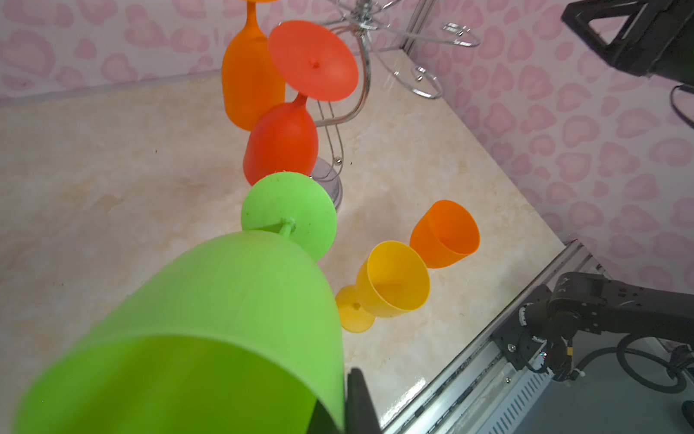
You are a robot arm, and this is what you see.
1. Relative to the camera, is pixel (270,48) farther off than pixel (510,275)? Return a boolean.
False
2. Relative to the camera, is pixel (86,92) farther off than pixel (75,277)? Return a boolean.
True
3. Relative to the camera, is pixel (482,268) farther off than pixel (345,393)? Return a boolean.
True
